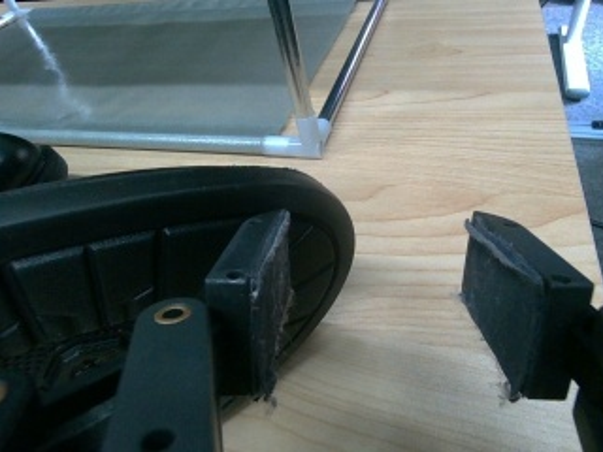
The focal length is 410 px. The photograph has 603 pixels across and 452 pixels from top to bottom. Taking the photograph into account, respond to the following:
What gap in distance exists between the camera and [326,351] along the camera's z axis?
157mm

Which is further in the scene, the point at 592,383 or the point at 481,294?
the point at 481,294

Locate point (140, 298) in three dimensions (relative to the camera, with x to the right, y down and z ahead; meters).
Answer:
(-0.032, 0.015, 0.085)

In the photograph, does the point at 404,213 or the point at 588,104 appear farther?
the point at 588,104

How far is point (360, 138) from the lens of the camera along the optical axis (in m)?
0.25

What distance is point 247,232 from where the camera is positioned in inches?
3.34

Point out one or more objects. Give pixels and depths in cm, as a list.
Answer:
- two-shelf metal shoe rack [306, 142]: 23.5 cm

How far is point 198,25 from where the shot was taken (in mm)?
435

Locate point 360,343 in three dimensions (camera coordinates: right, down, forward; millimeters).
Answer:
(23, 45, 156)

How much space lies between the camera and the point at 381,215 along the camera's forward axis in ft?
0.66

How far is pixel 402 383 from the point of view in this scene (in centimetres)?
14.3

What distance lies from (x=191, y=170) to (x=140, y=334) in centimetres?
3.4

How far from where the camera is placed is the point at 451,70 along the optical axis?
285 mm

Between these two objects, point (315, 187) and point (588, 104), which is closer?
point (315, 187)

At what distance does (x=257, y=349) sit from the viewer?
71mm

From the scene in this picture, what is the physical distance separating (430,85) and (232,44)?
0.657ft

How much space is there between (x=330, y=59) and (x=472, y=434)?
286mm

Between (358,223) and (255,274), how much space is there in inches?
5.29
